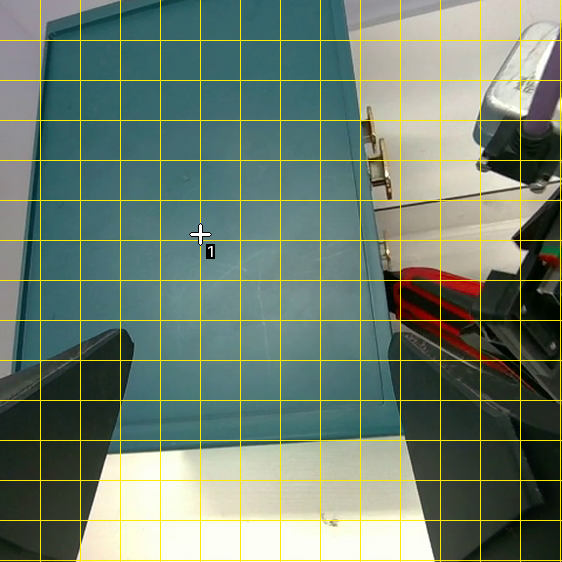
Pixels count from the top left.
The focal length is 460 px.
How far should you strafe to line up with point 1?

Just about 1.6 inches left.

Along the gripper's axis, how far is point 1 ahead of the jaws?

Close to 4.8 inches.

